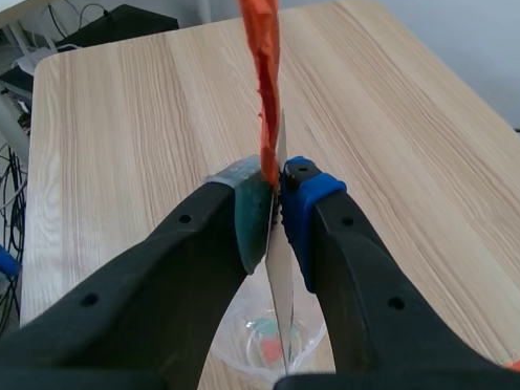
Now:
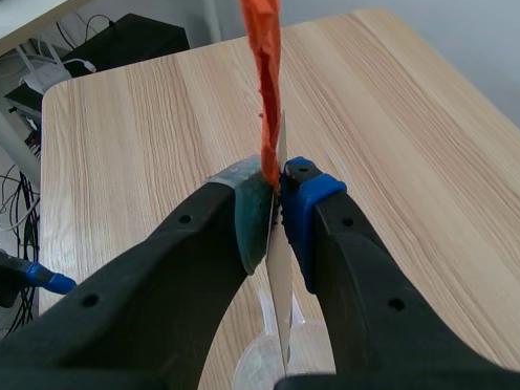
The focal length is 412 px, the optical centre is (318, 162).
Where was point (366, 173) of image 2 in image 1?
[342, 144]
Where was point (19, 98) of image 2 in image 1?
[11, 79]
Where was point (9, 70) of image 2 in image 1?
[2, 59]
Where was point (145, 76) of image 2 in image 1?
[135, 52]
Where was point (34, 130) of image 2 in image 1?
[24, 112]
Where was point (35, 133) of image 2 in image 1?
[25, 115]
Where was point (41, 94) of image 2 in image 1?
[33, 77]
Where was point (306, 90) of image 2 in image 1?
[289, 69]
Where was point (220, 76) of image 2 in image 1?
[208, 54]
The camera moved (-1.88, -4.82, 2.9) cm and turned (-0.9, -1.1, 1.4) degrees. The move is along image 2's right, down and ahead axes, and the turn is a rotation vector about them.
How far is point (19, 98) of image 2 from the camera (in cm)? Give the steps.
In image 1: (11, 79)
Lens distortion: too large to triangulate
Depth by eye ≈ 102.8 cm
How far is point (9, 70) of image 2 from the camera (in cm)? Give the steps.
In image 1: (2, 59)
Lens distortion: too large to triangulate
Depth by eye ≈ 190.3 cm
